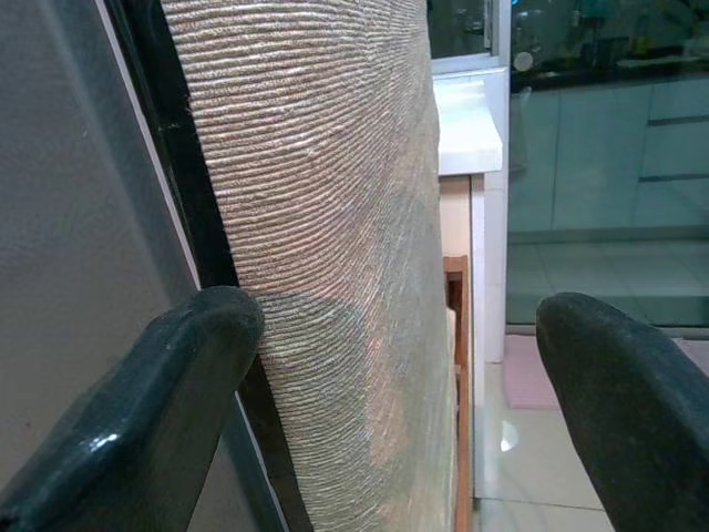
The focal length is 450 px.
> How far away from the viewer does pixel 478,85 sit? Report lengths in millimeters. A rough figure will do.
1019 millimeters
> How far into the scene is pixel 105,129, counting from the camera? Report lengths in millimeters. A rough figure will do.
96 millimeters
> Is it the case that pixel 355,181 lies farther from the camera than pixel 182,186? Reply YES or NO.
YES
